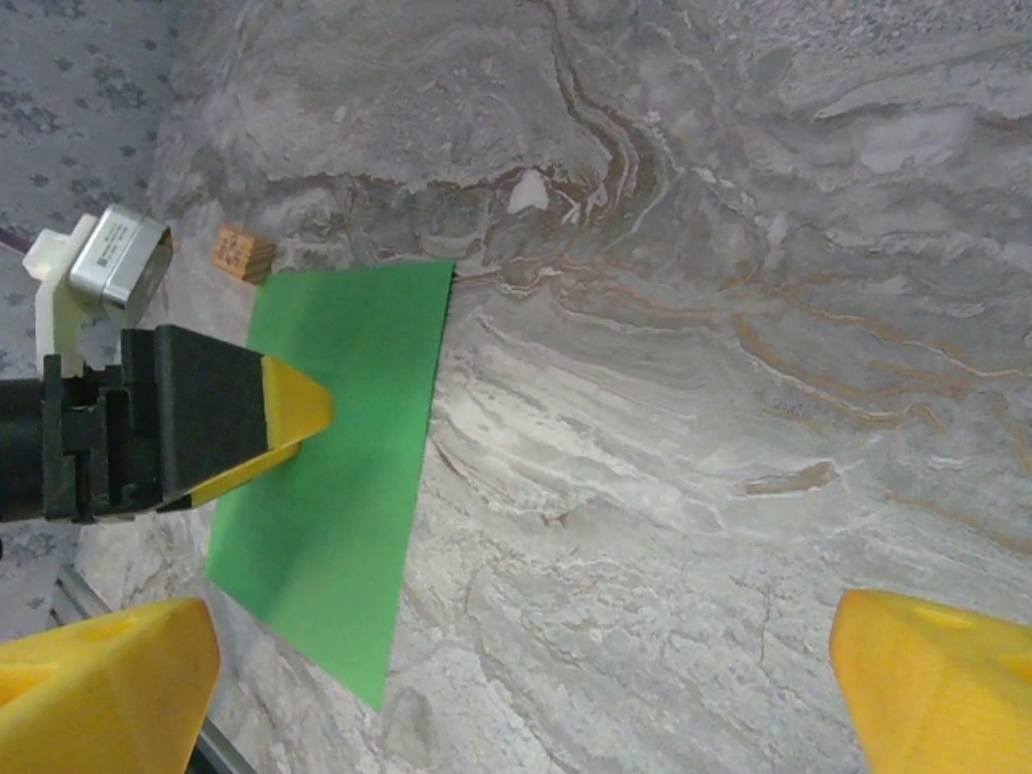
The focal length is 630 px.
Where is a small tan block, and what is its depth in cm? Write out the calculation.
Location: (242, 253)
Edge pixels: (235, 278), (249, 234)
Span in pixels = √((249 - 235)² + (278 - 234)²) = 46 px
Actual span ≈ 3.0 cm
Distance from the camera = focal length × actual span / span in pixels = 630 × 3.0 / 46 = 41.1 cm
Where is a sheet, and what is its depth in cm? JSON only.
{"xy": [331, 484], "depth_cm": 31.7}
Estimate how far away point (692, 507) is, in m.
0.185
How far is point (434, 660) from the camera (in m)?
0.248
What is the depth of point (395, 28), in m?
0.341
